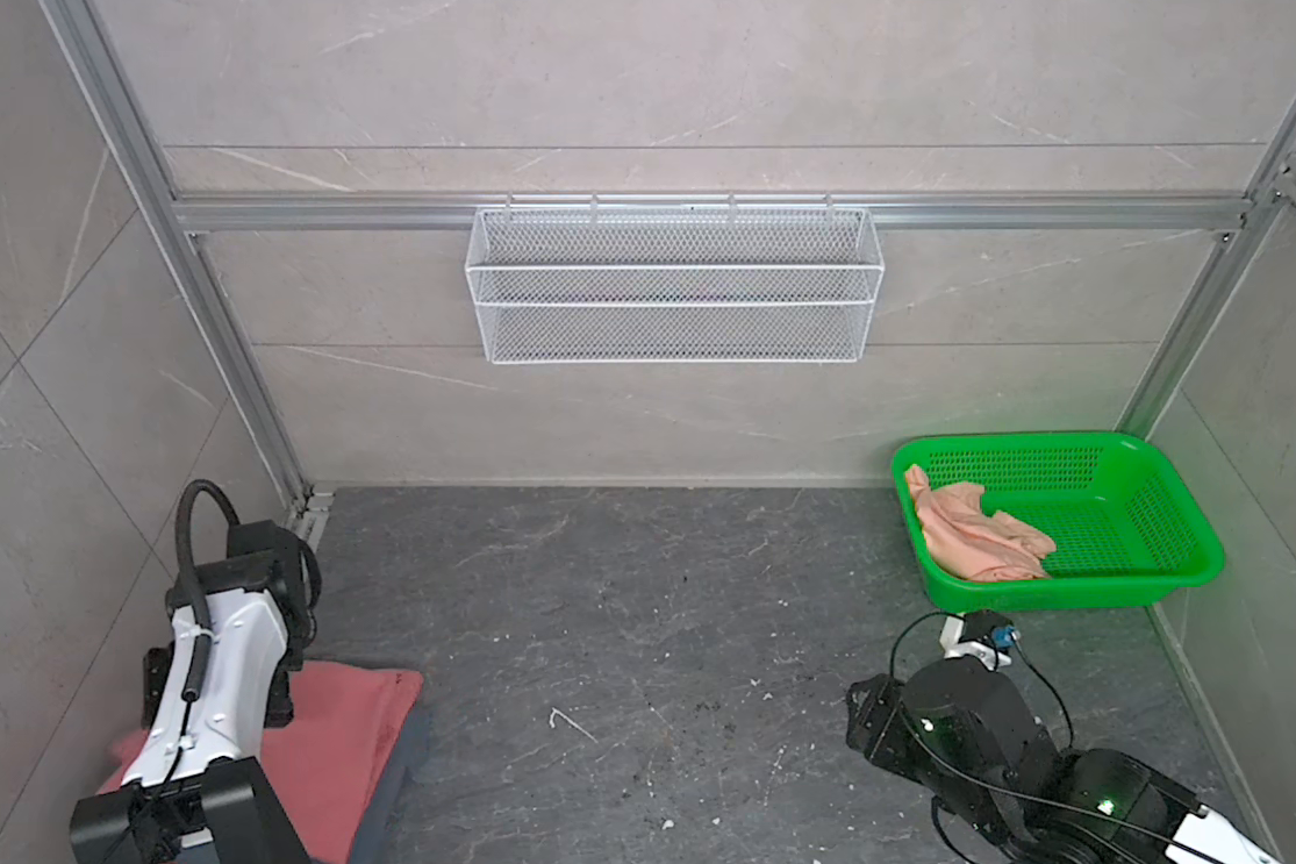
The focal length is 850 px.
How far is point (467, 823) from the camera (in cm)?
91.1
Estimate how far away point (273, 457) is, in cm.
120.7
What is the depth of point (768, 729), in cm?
98.3
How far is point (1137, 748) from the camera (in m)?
0.967
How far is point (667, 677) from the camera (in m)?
1.029
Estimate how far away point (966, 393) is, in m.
1.157
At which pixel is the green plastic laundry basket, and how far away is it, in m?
(1005, 522), 1.154 m
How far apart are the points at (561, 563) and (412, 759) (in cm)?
33.2
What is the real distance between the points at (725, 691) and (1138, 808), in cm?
55.6
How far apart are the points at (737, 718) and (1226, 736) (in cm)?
60.3
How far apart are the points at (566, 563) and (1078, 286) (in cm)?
72.1
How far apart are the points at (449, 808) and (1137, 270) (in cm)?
101.3
